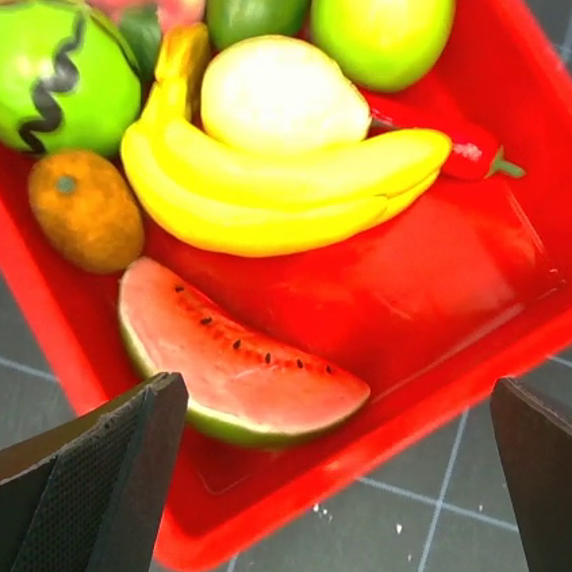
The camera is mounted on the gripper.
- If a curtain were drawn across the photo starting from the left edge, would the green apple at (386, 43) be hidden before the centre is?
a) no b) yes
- a
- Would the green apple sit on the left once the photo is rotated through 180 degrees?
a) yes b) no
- a
